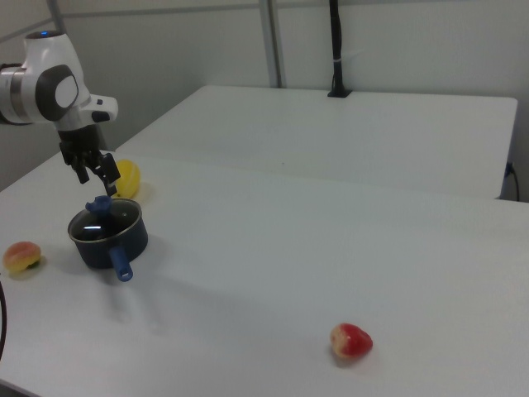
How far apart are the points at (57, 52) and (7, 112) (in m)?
0.136
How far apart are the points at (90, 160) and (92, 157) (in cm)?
1.2
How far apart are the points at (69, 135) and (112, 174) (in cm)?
11.9
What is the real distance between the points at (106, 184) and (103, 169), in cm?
5.1
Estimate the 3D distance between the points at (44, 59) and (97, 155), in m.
0.230
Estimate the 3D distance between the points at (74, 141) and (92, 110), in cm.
7.7
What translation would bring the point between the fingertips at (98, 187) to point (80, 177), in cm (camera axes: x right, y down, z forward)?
-4.2, -2.2, 0.5
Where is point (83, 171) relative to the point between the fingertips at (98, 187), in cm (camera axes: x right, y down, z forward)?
-3.6, -3.5, 0.8
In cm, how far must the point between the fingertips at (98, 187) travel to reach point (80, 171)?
5.4
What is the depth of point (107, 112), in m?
0.979
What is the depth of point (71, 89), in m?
0.892
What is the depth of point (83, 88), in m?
0.964
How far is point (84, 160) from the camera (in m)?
1.041
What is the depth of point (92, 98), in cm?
99.9
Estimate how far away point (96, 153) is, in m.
1.036
